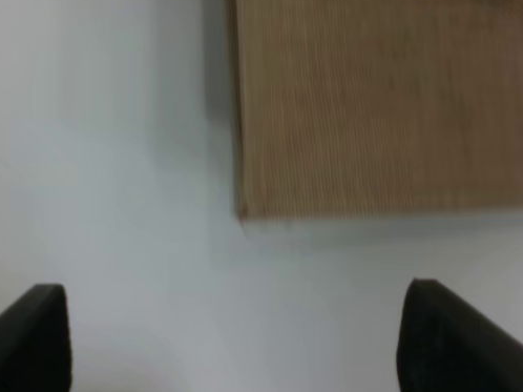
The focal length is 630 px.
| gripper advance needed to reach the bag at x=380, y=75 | 257mm |
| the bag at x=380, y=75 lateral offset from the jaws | right: 91mm |
